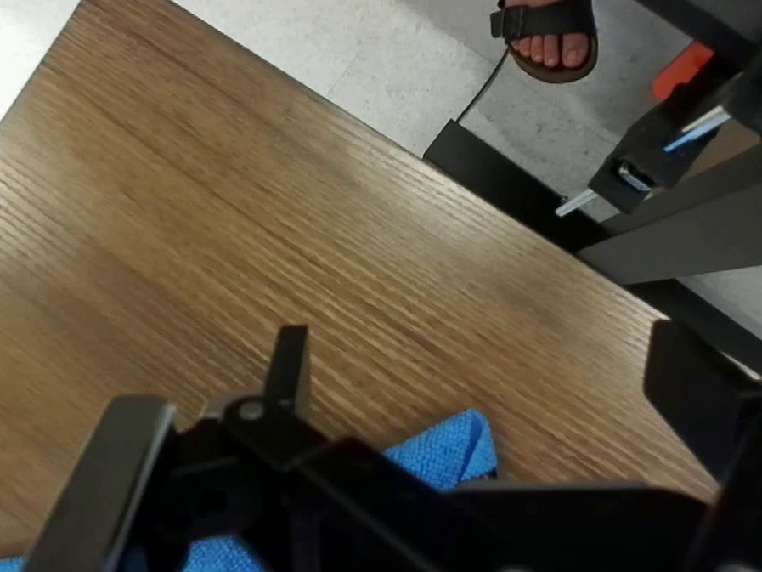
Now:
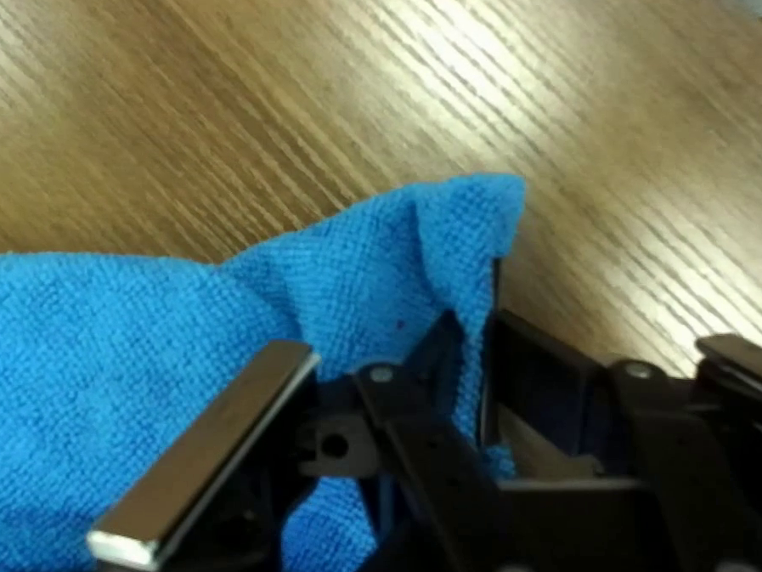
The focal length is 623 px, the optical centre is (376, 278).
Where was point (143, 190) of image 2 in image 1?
hidden
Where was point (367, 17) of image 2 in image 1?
[378, 340]
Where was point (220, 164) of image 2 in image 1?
hidden
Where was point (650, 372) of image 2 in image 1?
on the gripper
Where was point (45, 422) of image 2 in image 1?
out of view
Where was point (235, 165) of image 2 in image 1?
hidden
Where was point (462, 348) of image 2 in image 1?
on the gripper
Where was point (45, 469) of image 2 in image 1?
out of view
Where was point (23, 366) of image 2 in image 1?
out of view
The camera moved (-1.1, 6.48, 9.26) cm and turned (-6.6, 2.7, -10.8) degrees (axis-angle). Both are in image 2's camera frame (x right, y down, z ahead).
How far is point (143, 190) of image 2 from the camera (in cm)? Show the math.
In image 1: hidden, so can't triangulate
Estimated depth: about 17.2 cm
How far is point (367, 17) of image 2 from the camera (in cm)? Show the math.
In image 1: (378, 340)
Lens distortion: small
With the camera's turn undone = (378, 340) rotated by (6.6, -2.7, 10.8) degrees = (344, 265)
Parallax in y = 265 - 17 = 248 px
Pixels from centre = 265 - 278 = -13 px
Depth = (focal length * move down - pixels from centre * move ahead) / parallax = (623 * 6.48 - (-13) * 9.26) / 248 = (4037.04 - (-120.38)) / 248 = 4157.42 / 248 = 16.8 cm
